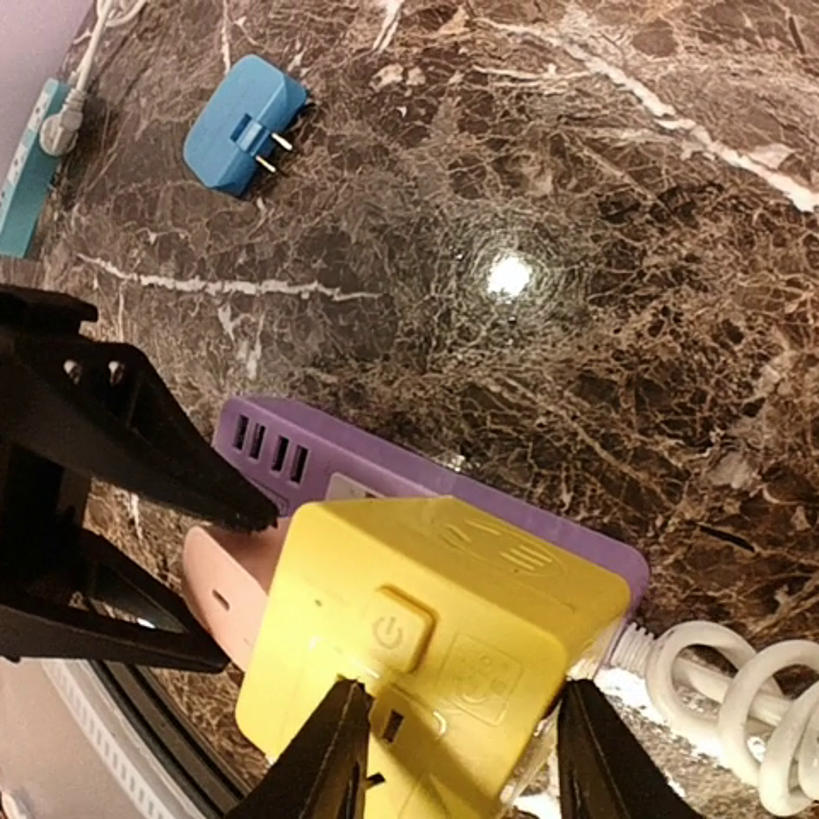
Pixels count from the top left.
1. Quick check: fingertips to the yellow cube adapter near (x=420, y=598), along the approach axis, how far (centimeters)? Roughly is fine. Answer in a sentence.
In the gripper's forward direction, the gap from the tips to the yellow cube adapter near (x=420, y=598) measures 1 cm.
